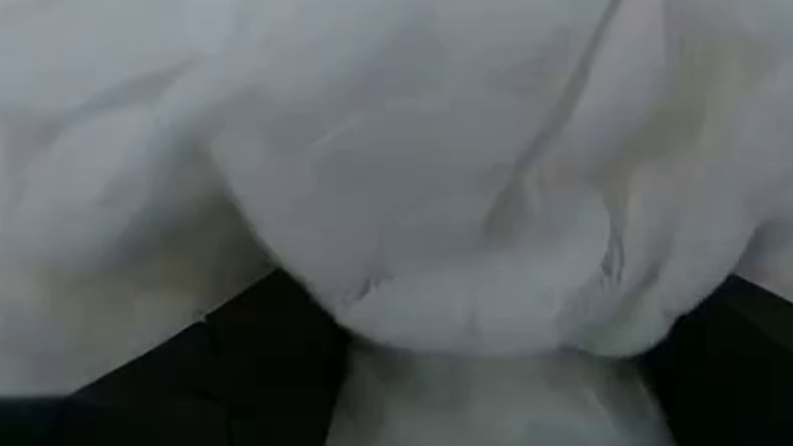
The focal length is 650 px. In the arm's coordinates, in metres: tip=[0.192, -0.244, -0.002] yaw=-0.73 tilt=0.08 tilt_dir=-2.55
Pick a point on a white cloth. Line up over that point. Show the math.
White cloth: at (476, 400)
Spot straight below the gripper: (482, 258)
Gap right in the image ≈ -0.002 m
Gap up in the image ≈ -0.002 m
Image right, in the arm's axes = (cos(yaw), sin(yaw)) = (cos(-0.73), sin(-0.73)) = (0.745, -0.667)
Image up, in the arm's axes = (-sin(yaw), cos(yaw)) = (0.667, 0.745)
Move = gap right × image right + gap up × image up = -0.002 × (0.745, -0.667) + (-0.002) × (0.667, 0.745) = (-0.003, 0.000) m
Target = tip + move = (0.192, -0.244) + (-0.003, 0.000) = (0.189, -0.244) m
Length of the move = √((-0.003)² + 0.000²) = 0.003 m
Already lined up (within 0.02 m)? 0.003 < 0.02, so yes
